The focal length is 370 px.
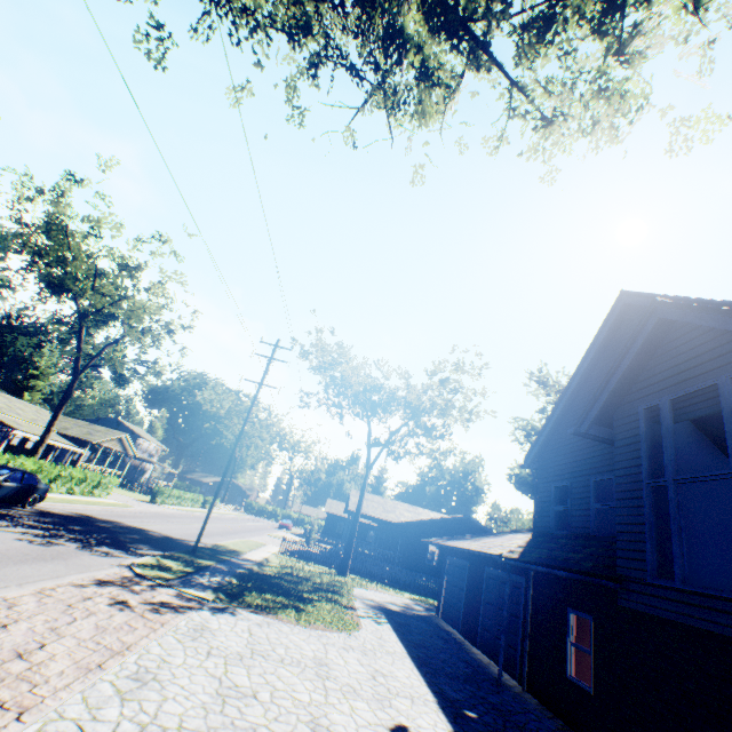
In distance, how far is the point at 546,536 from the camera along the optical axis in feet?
38.7

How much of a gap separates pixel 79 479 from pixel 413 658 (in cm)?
2801

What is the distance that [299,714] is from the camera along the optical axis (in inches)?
246

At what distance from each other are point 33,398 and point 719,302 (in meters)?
82.7

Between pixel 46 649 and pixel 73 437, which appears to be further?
pixel 73 437

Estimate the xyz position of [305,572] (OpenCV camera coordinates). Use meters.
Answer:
(-3.56, 12.23, 21.69)

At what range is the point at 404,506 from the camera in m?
37.4

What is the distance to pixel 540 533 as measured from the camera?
12438mm

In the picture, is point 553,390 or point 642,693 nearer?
point 642,693

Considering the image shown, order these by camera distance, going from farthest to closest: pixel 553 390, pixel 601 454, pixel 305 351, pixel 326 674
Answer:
pixel 553 390 > pixel 305 351 > pixel 601 454 > pixel 326 674

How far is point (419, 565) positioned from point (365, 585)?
34.7ft

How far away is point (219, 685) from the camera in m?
6.45

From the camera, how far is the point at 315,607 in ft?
44.7

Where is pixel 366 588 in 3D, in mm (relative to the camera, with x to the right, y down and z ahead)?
(35, 13562, 22312)

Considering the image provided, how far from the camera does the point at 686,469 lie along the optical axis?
14.2 m

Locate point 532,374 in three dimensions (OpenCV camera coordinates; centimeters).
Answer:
(2040, 105, 4488)

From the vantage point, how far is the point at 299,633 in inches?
414

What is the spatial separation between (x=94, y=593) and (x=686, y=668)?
1280 cm

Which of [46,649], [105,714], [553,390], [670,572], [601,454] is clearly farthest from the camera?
[553,390]

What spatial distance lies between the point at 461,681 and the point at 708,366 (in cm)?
1021

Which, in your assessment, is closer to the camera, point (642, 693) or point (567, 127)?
point (642, 693)

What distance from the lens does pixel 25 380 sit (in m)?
60.3

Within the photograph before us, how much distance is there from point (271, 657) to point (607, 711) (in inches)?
299
